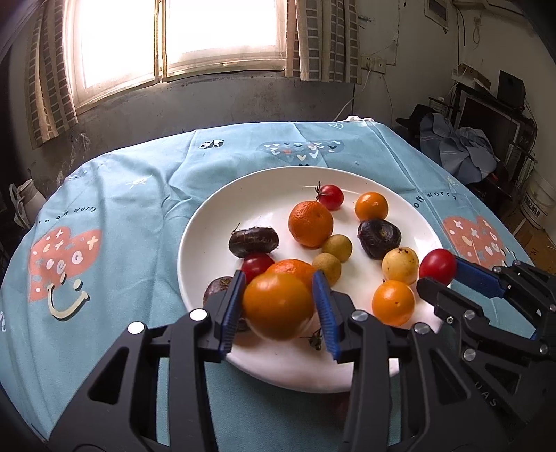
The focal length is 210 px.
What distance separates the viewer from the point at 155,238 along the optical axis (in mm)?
212

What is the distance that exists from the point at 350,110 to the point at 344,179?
91.1cm

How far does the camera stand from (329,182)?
0.894 ft

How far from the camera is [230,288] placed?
10.1 cm

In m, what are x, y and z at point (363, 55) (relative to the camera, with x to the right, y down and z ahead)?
(0.441, -0.849, 0.785)

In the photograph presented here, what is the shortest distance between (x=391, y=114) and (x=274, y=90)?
71.0cm

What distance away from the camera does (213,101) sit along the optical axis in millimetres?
816

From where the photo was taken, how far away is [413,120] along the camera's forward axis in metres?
0.879

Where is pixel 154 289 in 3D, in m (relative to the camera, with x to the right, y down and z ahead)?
(-0.116, 0.064, 0.168)

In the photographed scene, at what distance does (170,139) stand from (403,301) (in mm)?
549

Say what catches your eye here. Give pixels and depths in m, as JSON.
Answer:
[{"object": "white plate", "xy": [208, 222], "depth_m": 0.207}, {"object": "loose green tomato stem", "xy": [315, 339], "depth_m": 0.139}, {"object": "mandarin", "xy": [310, 223], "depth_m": 0.195}, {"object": "orange tomato", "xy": [278, 304], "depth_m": 0.095}, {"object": "red tomato", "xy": [436, 266], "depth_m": 0.114}]

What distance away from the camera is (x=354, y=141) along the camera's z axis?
15.72 inches

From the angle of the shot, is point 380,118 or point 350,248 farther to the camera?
point 380,118

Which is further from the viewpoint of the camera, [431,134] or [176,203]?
[431,134]

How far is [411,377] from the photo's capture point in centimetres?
4.7

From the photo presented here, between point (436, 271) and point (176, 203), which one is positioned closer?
point (436, 271)

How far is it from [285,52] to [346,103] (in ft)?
1.417

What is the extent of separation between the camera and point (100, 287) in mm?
155
